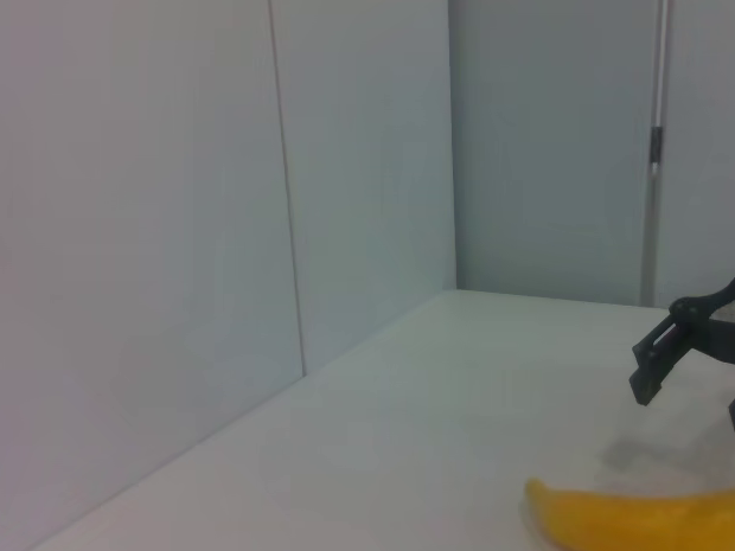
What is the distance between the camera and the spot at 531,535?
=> 45.2 centimetres.
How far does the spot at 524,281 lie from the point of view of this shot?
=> 98.4 centimetres.
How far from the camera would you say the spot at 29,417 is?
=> 44.5 centimetres.
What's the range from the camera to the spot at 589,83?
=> 87.0 centimetres.
